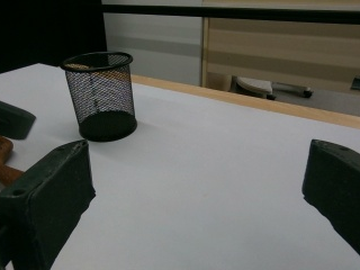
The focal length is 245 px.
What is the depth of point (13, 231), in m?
0.06
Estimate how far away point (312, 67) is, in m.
1.25
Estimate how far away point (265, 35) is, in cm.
128.4
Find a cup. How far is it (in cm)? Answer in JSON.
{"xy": [100, 96], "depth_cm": 29.4}
